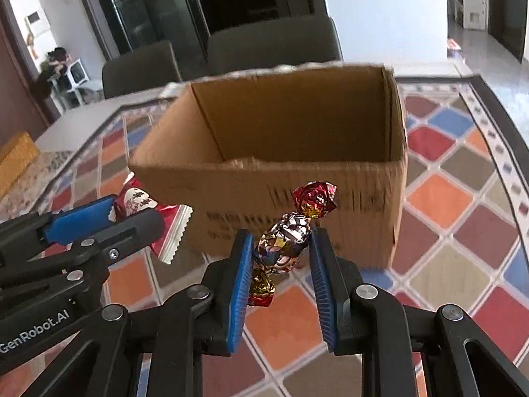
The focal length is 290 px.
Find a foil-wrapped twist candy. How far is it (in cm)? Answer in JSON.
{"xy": [278, 250], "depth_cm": 11.1}
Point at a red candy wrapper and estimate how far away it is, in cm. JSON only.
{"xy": [131, 199], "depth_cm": 15.2}
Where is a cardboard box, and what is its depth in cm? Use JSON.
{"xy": [228, 152], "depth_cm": 39.7}
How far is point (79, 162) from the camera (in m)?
0.59
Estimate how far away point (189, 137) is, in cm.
33.4
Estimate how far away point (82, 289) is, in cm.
7.4
